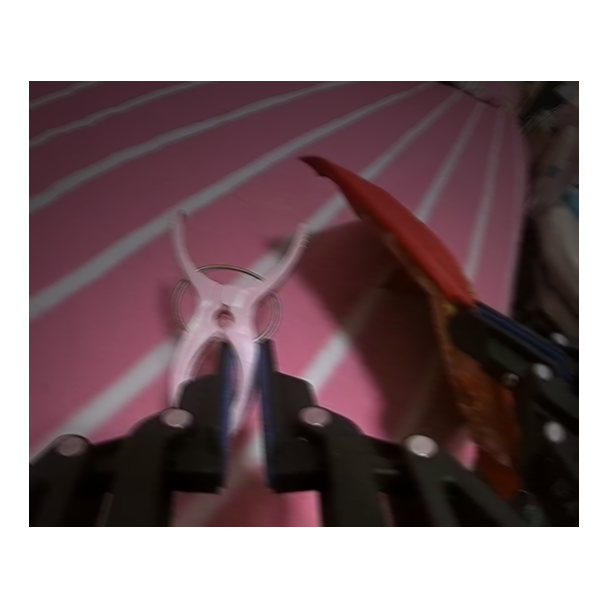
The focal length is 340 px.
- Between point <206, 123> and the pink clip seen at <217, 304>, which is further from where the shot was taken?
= point <206, 123>
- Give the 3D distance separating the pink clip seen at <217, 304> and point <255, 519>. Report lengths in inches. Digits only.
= 4.1
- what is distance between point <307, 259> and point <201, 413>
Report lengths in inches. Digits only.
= 6.2
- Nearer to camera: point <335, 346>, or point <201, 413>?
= point <201, 413>
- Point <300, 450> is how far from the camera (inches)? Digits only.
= 3.0
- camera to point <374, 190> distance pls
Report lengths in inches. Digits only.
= 6.4
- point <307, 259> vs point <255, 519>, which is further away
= point <307, 259>
